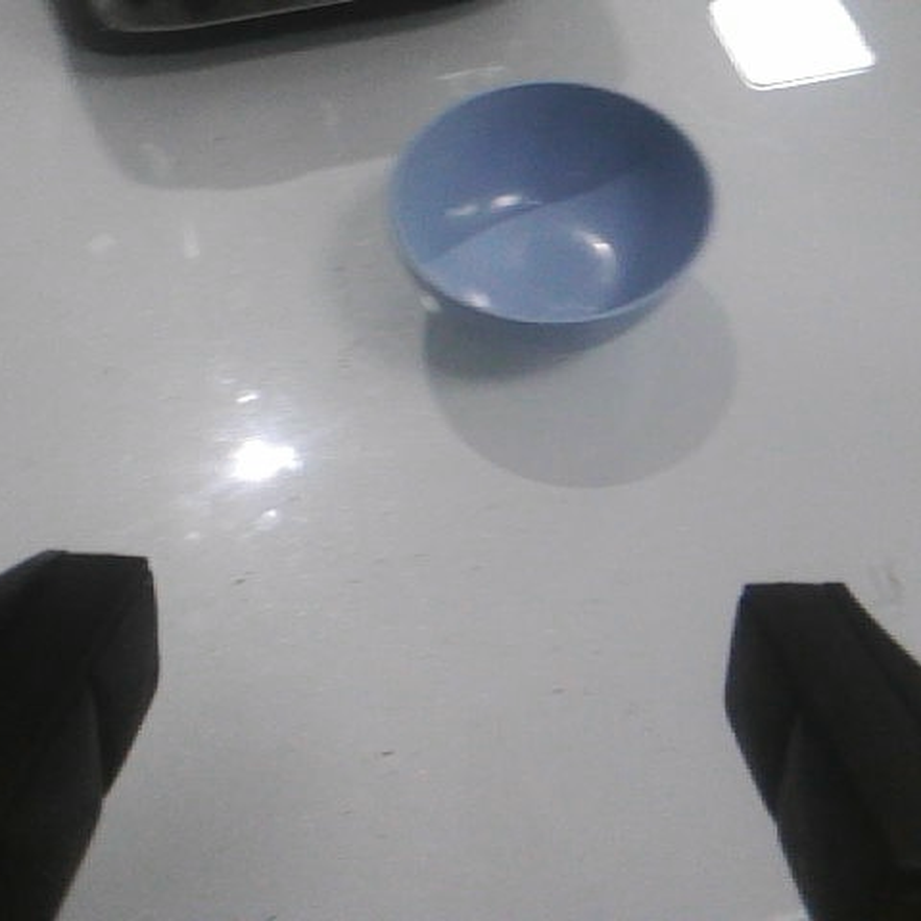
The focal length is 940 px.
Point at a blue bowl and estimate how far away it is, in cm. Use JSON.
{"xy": [551, 202], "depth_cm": 44.3}
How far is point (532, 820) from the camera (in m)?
0.312
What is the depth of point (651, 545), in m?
0.363
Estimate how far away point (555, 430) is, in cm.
39.0
